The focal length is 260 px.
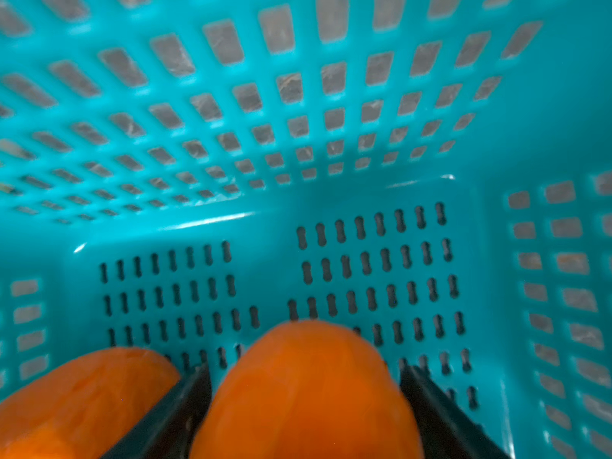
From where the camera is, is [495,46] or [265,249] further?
[265,249]

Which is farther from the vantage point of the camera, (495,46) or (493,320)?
(493,320)

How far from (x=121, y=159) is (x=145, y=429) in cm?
7.4

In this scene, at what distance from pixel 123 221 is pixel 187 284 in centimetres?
4.2

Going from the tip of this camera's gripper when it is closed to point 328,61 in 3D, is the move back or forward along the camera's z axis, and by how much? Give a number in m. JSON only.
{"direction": "back", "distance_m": 0.037}

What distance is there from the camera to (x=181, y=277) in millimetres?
124

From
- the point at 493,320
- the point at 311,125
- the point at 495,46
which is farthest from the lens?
the point at 493,320

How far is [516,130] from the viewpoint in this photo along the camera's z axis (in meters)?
0.081

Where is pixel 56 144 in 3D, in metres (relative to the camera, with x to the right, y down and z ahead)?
(-0.072, -0.023, 0.076)

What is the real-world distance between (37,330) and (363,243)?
15.6cm

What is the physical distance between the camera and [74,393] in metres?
0.087

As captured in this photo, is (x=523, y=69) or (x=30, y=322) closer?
(x=523, y=69)

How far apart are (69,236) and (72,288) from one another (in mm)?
24

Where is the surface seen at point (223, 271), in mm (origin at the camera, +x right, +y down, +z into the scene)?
(-38, 18, 122)

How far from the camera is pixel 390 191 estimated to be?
0.380 feet

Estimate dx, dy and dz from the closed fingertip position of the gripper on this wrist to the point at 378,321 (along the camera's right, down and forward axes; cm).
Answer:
(3.0, -1.2, 2.0)

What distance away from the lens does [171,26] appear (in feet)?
0.162

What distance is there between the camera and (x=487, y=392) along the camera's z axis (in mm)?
111

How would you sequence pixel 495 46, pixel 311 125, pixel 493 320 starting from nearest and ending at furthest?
pixel 495 46 < pixel 311 125 < pixel 493 320

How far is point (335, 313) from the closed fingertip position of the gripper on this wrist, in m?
0.029

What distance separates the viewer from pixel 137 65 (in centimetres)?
5.8

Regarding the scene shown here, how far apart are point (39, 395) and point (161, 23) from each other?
0.113 m

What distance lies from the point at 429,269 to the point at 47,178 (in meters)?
0.147

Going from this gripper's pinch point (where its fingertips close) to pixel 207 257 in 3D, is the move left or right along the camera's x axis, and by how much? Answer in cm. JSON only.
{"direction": "left", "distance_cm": 5.0}

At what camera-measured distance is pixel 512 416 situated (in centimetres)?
11.0

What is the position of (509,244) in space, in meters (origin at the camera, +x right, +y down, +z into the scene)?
(0.085, 0.006, 0.105)

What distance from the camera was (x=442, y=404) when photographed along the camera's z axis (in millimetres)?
70
